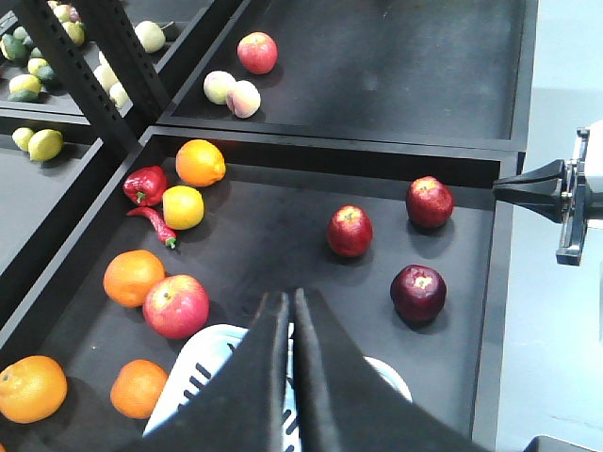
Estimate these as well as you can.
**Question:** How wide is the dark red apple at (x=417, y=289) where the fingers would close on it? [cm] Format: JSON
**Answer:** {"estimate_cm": 7.2}

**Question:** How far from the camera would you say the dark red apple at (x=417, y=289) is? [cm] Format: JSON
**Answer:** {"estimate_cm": 60.3}

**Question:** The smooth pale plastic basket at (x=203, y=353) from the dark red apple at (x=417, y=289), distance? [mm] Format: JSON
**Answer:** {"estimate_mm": 290}

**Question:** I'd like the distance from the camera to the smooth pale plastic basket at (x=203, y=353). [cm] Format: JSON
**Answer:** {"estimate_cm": 60.9}

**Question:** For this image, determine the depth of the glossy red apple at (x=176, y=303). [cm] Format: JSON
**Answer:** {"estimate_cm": 70.3}

